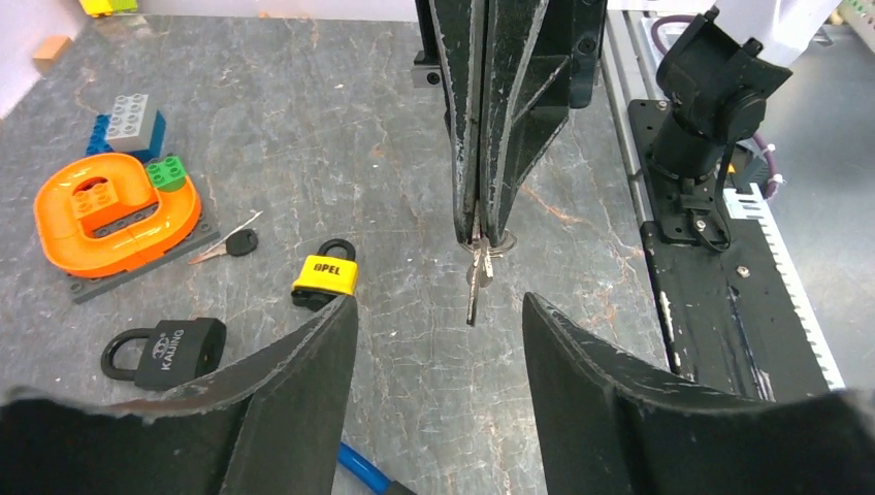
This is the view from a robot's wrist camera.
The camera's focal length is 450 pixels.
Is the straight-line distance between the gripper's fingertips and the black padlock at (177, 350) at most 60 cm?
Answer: yes
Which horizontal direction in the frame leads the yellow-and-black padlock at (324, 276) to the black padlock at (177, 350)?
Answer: left
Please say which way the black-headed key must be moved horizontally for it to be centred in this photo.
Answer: right
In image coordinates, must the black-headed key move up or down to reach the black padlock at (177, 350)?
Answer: down
